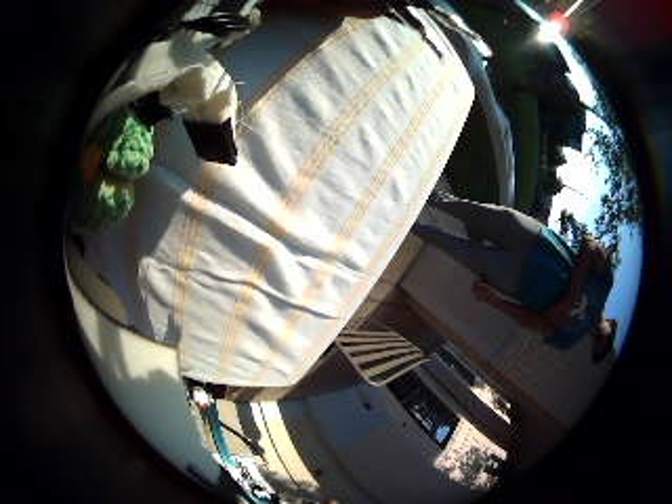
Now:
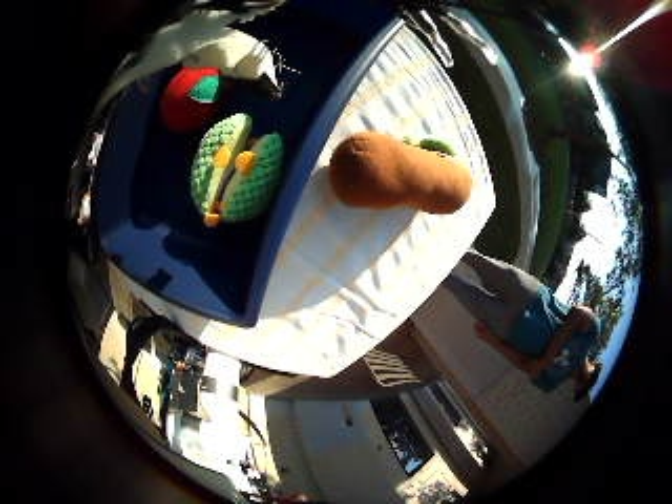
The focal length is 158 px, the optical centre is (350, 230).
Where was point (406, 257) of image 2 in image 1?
[331, 105]
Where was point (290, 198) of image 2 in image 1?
moved
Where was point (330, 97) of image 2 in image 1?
moved
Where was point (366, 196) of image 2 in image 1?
out of view
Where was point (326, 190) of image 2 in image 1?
out of view
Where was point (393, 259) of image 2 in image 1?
[297, 105]
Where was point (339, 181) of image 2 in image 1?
out of view
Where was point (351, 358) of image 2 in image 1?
[304, 354]
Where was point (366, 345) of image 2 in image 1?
[319, 331]
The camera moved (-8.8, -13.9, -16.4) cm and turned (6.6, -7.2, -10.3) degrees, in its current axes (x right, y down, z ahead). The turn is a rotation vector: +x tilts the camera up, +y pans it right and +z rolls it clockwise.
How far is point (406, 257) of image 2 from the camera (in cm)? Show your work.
In image 1: (331, 105)
Lens distortion: too large to triangulate
Depth ≈ 28.3 cm
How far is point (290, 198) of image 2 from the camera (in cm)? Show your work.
In image 1: it moved, so can't triangulate
Depth ≈ 9.7 cm
